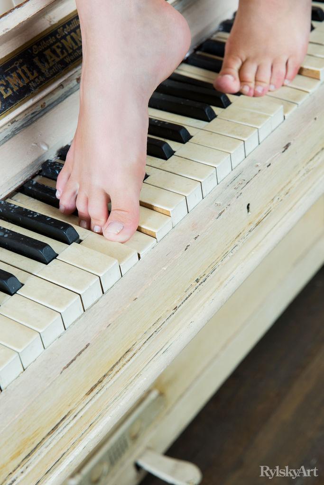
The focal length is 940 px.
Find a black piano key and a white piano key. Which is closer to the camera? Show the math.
Black piano key: at (194, 93), depth ~ 97.7 cm
White piano key: at (84, 234), depth ~ 83.8 cm
Depths: 83.8 < 97.7
Closer to the camera: white piano key
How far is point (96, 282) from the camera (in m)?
0.778
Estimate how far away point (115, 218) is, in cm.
82.3
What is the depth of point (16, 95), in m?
0.859
